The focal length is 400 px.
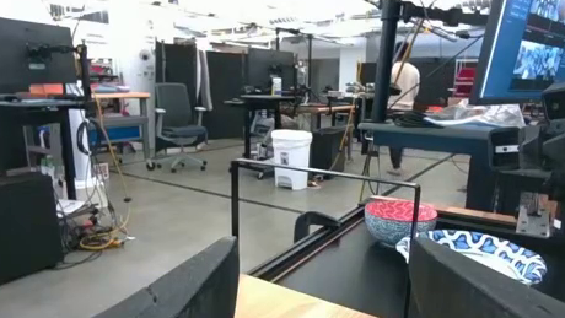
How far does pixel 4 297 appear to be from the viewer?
2104mm

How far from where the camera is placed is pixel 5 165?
346.1 cm

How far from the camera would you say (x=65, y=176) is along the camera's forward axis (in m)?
3.335

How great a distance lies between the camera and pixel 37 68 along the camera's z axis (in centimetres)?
290.1

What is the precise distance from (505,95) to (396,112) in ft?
1.154

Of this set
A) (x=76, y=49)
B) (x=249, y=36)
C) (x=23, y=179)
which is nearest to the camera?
(x=23, y=179)

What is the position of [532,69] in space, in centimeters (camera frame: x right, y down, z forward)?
(68.5, -24.5, 108.7)

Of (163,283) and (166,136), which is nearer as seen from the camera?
(163,283)

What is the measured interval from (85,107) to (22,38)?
58.4 centimetres

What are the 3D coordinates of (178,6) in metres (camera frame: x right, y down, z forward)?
(-1.475, -2.161, 5.822)

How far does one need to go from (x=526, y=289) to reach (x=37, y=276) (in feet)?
9.166

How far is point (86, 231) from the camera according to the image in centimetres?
292.2

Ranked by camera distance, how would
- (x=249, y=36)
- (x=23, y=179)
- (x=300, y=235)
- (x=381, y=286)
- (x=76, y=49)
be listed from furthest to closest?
(x=249, y=36) > (x=76, y=49) > (x=23, y=179) > (x=300, y=235) > (x=381, y=286)

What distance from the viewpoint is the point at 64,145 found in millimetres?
3300

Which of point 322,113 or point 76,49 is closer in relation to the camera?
point 76,49

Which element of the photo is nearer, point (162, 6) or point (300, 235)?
point (300, 235)

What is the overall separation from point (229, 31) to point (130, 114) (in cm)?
187.5

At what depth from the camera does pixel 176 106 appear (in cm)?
551.5

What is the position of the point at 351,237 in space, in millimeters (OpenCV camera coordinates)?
(124, 141, 704)

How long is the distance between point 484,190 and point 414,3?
0.634 m

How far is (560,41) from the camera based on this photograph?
1.156 m

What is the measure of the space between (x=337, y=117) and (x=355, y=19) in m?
1.458

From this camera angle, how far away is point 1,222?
221.4 centimetres
